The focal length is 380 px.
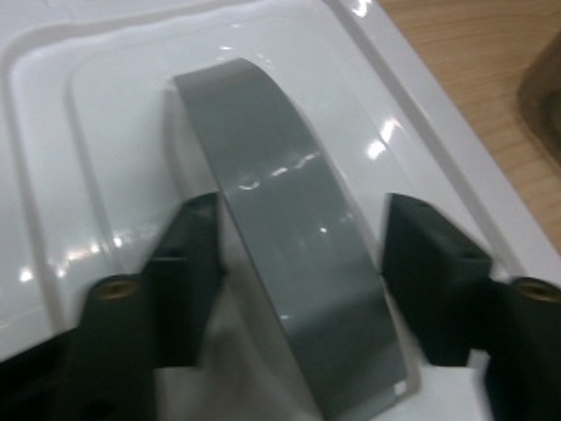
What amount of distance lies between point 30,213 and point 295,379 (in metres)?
0.10

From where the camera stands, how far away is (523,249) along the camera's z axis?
144mm

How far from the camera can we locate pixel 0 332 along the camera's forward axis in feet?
0.35

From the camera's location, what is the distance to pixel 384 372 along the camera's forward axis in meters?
0.09

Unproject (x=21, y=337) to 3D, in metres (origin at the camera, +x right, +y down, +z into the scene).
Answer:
(-0.075, 0.037, 0.106)

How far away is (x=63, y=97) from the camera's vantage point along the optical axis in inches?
5.42

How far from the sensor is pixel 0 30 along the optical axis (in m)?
0.14

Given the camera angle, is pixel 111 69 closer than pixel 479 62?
Yes

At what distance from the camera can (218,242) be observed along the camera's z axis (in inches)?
3.80

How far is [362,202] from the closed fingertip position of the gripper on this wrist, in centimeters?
3.8

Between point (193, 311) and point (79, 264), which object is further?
point (79, 264)

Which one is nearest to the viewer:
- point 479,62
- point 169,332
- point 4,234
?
point 169,332

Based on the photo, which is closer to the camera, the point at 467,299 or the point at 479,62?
the point at 467,299

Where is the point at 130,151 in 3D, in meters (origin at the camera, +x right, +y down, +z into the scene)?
(-0.054, -0.021, 0.134)

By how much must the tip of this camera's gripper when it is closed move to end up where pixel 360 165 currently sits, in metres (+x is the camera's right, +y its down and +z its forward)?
(0.025, -0.025, 0.033)

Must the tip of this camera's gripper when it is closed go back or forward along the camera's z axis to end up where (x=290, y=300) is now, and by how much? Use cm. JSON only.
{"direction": "back", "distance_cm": 3.7}

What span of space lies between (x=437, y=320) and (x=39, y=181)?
0.13 meters

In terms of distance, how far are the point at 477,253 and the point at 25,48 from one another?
0.17 m

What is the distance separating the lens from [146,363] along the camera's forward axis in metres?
0.05

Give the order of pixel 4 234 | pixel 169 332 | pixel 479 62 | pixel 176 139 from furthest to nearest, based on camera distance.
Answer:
1. pixel 479 62
2. pixel 176 139
3. pixel 4 234
4. pixel 169 332

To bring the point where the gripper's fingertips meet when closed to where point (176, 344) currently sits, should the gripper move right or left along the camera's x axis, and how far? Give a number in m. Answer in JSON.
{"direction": "left", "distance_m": 0.027}

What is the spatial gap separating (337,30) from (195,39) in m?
0.06

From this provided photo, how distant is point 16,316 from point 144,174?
58mm

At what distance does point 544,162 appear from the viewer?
0.16 meters

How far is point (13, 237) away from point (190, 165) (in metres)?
0.06

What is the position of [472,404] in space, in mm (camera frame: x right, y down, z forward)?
(59, 60, 119)

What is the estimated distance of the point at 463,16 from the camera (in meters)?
0.19
